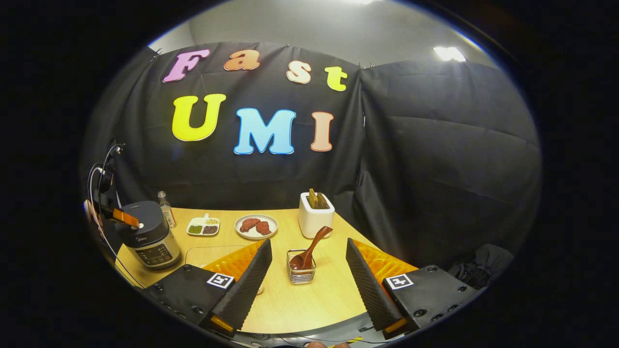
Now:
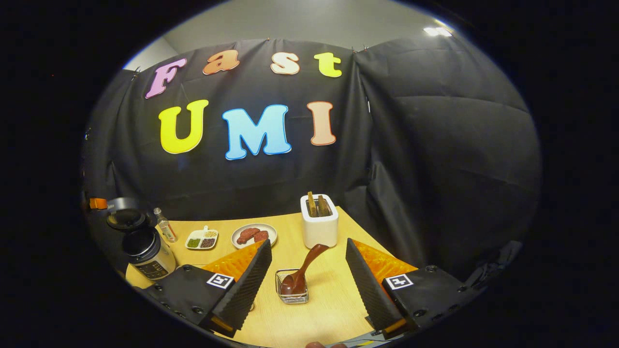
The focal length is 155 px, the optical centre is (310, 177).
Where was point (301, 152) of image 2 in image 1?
[301, 154]
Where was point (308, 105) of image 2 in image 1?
[313, 114]
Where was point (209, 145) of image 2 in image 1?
[219, 138]
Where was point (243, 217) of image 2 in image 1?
[244, 208]
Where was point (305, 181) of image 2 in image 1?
[302, 181]
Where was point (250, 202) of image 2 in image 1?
[249, 195]
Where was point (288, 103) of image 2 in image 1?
[297, 109]
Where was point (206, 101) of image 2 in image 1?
[223, 96]
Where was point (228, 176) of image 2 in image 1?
[233, 169]
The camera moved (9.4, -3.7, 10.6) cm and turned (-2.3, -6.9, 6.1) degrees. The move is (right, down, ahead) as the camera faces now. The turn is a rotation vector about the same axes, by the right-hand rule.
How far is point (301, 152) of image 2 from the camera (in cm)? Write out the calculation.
Same point in image 1: (301, 154)
Lens distortion: small
With the camera's turn undone = (301, 154) rotated by (2.3, 6.9, -6.1) degrees = (317, 148)
Parallax in x = 317 − 301 = 16 px
Pixels from centre = 317 − 310 = 7 px
Depth = (focal length × move right − pixels from centre × move ahead) ÷ parallax = (155 × 9.4 − 7 × 10.6) ÷ 16 = (1457 − 74.2) ÷ 16 = 1382.8 ÷ 16 = 86.4 cm
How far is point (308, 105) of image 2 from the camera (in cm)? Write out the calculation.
Same point in image 1: (313, 114)
Lens distortion: too large to triangulate
Depth by eye ≈ 83.7 cm
